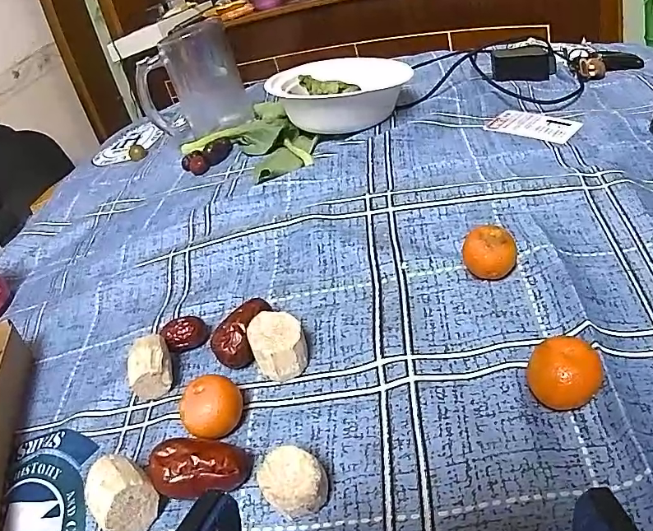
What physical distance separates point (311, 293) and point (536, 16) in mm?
862

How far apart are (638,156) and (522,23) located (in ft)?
2.189

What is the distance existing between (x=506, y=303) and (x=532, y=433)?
0.089 meters

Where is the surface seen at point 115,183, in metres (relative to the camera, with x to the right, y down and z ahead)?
(-0.265, -0.110, 0.596)

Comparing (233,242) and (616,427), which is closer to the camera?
(616,427)

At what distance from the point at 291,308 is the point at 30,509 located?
0.207 m

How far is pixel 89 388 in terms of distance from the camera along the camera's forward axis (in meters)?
0.309

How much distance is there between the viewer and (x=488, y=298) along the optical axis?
274mm

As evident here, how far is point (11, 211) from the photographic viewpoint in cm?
121.1

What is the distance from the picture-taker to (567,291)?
0.819ft

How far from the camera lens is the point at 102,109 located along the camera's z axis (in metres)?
1.521

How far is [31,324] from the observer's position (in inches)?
15.63

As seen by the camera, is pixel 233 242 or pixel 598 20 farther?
pixel 598 20

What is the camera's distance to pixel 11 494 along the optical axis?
0.829 ft

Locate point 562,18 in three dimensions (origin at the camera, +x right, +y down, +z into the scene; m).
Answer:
(0.439, -0.517, 0.851)

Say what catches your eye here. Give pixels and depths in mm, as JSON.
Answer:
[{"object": "jujube", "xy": [198, 468], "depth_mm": 208}]

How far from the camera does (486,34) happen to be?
0.920 meters

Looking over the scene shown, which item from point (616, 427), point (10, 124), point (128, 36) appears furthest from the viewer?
point (10, 124)
